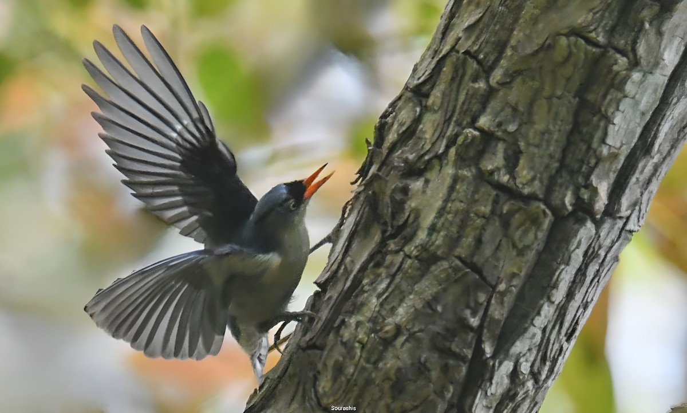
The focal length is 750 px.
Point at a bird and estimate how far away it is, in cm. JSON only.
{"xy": [200, 212], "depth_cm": 25.5}
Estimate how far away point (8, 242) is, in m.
0.328
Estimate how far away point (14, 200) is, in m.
0.331
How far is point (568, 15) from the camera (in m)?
0.199
